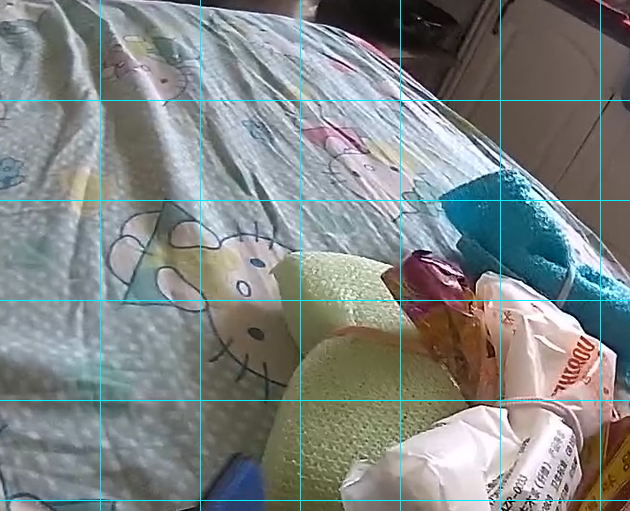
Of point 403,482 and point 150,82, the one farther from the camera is point 150,82.
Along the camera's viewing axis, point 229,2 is 83.8 centimetres out.
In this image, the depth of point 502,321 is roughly 19.2 centimetres.
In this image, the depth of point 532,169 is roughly 145.7 centimetres.
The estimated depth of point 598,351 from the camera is 18.4 centimetres.
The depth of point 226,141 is 33.8 centimetres.
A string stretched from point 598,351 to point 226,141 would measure 24.9 centimetres.
